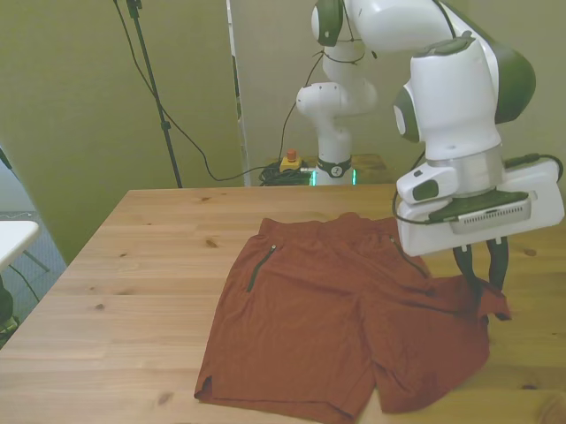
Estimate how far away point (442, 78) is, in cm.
38.7
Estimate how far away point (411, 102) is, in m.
0.46
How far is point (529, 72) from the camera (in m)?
0.45
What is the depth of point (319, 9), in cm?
73.1
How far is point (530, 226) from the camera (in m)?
0.44
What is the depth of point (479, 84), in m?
0.38
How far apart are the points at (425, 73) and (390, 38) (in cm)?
24.6
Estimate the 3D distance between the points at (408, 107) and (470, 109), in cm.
8.8
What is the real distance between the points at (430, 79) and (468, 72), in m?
0.04
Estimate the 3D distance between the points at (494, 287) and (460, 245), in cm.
8.7
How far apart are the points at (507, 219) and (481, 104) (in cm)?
15.3
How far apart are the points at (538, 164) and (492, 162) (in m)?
0.08
